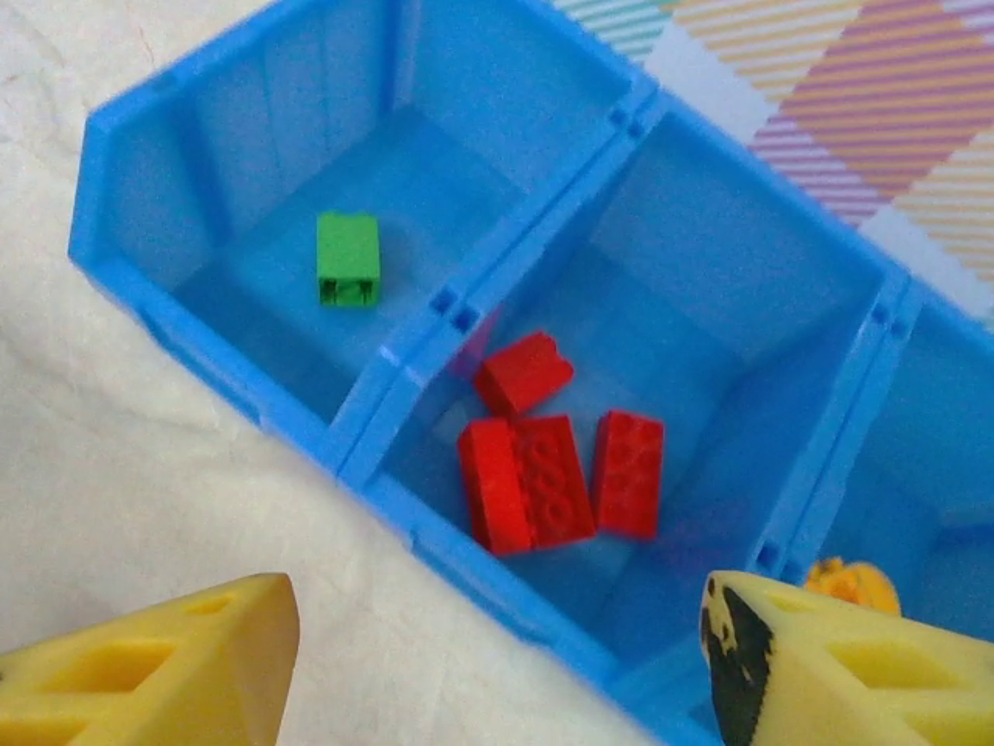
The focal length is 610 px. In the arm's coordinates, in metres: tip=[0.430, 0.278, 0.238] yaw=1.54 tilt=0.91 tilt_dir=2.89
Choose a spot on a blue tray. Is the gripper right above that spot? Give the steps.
Blue tray: at (451, 303)
Where the gripper would land: (375, 635)
Gap right in the image ≈ 0.011 m
Gap up in the image ≈ 0.114 m
Image right, in the arm's axes = (cos(yaw), sin(yaw)) = (cos(1.54), sin(1.54)) = (0.031, 1.000)
Image up, in the arm's axes = (-sin(yaw), cos(yaw)) = (-1.000, 0.031)
Move = gap right × image right + gap up × image up = 0.011 × (0.031, 1.000) + 0.114 × (-1.000, 0.031) = (-0.114, 0.015) m
Target = tip + move = (0.430, 0.278) + (-0.114, 0.015) = (0.316, 0.293) m
Length of the move = √((-0.114)² + 0.015²) = 0.115 m
Lined up (within 0.02 m)? 0.115 ≥ 0.02, so no
